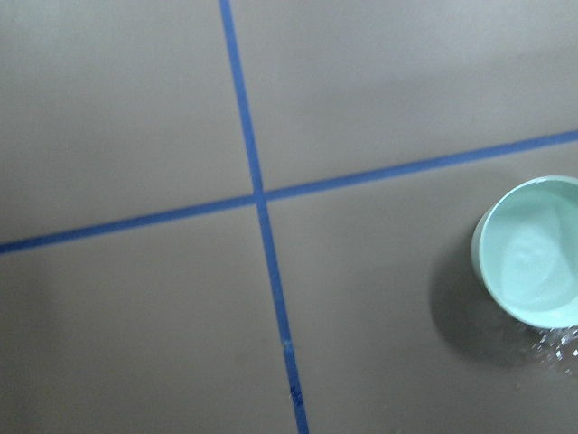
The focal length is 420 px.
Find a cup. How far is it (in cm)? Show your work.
Pixel: (525, 240)
Opposite edges: (524, 183), (524, 322)
Size in the image = 322 - 183 = 139 px
True size ~ 11.9 cm
Depth = focal length * true size / size in the image = 420 * 11.9 / 139 = 36.0 cm
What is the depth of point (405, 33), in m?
0.38
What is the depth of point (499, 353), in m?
0.37
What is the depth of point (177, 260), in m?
0.38
